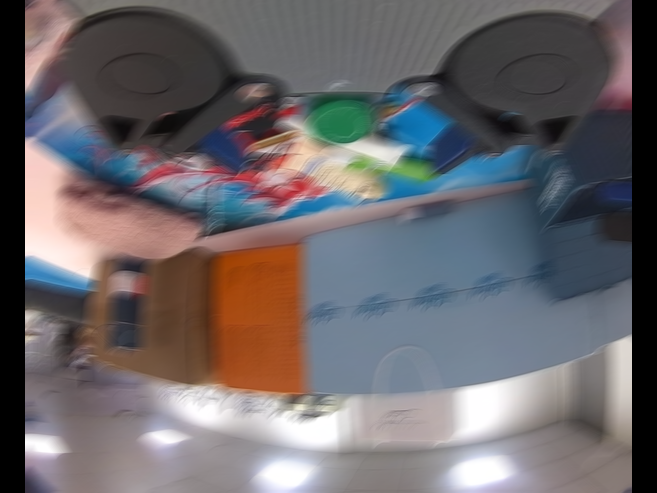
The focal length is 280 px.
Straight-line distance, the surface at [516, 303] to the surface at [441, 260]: 0.4 ft.
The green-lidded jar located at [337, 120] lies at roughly 0.7 ft from the camera.
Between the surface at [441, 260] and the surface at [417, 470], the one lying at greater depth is the surface at [417, 470].
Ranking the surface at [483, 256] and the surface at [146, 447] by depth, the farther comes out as the surface at [146, 447].
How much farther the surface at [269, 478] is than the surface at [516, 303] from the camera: 7.0 ft.
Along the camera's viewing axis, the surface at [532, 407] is 9.2 ft out.
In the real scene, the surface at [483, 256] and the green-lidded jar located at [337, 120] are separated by 1.0 ft, point to point.
